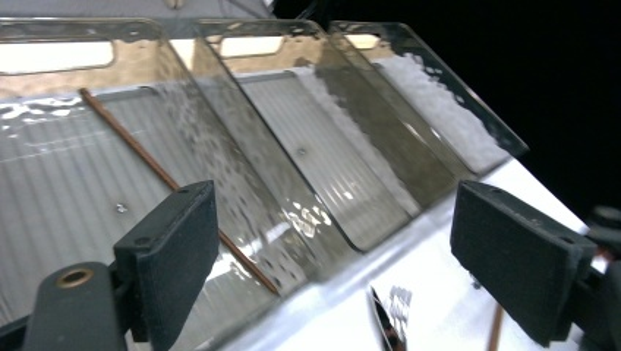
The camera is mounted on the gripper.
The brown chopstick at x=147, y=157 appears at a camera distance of 0.272 meters.
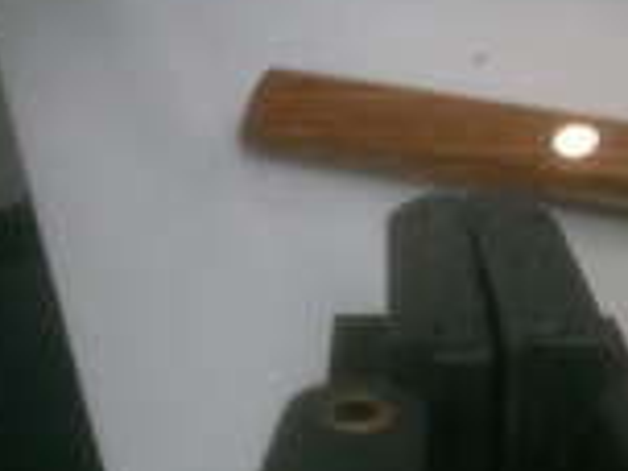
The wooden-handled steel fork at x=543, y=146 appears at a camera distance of 0.145 meters.
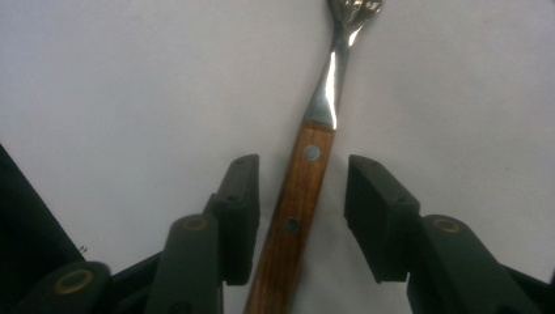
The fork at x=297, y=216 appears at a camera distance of 0.096 meters.
